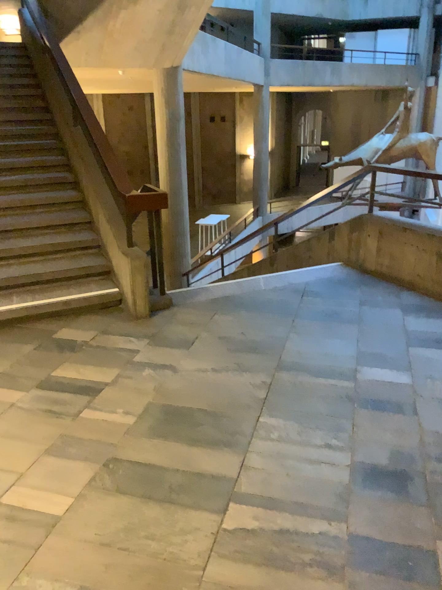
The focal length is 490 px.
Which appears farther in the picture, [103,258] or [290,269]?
[290,269]

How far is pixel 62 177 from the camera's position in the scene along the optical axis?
15.9ft

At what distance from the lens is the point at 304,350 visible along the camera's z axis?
10.2 feet

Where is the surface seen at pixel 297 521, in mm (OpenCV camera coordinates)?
(287, 865, 1822)

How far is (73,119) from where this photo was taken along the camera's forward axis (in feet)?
15.0

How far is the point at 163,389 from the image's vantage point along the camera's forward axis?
2.74 m

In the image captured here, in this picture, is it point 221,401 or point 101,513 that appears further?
point 221,401

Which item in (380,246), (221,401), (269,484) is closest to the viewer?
(269,484)

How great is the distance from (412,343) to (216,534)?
1928 mm

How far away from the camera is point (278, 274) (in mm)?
4598

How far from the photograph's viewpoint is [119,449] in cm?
224

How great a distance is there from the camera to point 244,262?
4988 millimetres

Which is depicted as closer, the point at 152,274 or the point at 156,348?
the point at 156,348

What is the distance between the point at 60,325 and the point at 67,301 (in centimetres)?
25

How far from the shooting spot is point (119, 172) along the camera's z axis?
3686 mm

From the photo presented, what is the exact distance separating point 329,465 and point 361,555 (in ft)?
1.47

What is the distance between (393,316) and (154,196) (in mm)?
1949

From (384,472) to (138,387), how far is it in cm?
137

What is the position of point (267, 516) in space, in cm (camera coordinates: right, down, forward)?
(18, 86, 185)

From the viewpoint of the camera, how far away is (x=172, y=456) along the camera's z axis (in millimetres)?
2188

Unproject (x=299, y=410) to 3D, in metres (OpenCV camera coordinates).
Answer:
(0.41, 0.62, 2.50)

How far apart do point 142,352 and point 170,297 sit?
93cm

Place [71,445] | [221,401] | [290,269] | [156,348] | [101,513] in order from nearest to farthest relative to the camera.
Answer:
[101,513] < [71,445] < [221,401] < [156,348] < [290,269]
